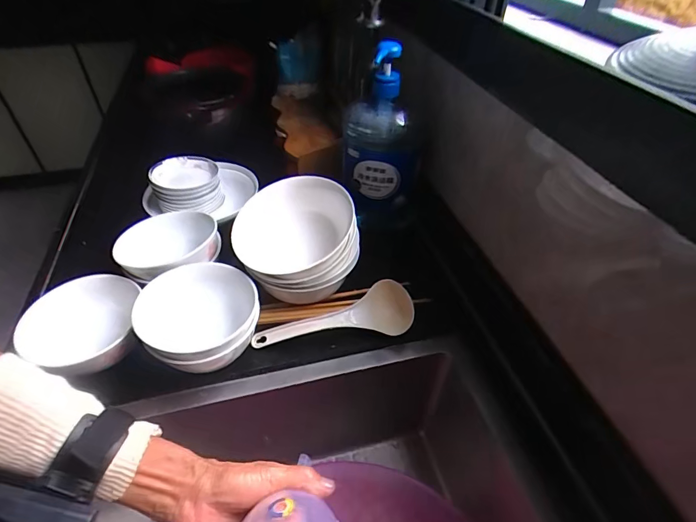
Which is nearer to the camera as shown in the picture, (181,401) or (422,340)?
(181,401)

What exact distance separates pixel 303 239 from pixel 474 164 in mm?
257

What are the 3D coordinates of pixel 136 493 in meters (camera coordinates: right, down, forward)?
(-0.163, 0.179, 0.307)

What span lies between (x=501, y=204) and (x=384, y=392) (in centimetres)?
33.9

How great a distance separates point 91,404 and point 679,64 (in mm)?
622

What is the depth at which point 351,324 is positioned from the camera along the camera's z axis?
50.1cm

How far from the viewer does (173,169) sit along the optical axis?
0.64 m

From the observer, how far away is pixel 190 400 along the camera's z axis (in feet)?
1.46

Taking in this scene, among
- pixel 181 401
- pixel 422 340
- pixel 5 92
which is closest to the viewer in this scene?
pixel 181 401

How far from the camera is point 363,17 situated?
0.64 metres

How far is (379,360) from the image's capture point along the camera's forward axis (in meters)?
0.49

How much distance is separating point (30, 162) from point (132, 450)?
2291mm

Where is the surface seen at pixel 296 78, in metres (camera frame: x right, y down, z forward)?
(-0.108, -0.381, 0.836)

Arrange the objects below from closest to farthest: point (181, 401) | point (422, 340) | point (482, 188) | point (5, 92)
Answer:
point (181, 401), point (422, 340), point (482, 188), point (5, 92)

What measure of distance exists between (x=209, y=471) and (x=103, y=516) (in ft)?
1.04

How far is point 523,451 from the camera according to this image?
47.1 cm

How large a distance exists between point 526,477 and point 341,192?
1.335 feet

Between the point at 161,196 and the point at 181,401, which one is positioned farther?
the point at 161,196

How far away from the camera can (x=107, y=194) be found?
108.2cm

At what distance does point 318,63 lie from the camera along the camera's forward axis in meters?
0.77

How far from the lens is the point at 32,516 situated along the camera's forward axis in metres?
0.27

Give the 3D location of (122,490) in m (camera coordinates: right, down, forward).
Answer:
(-0.172, 0.175, 0.305)

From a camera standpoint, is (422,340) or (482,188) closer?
(422,340)
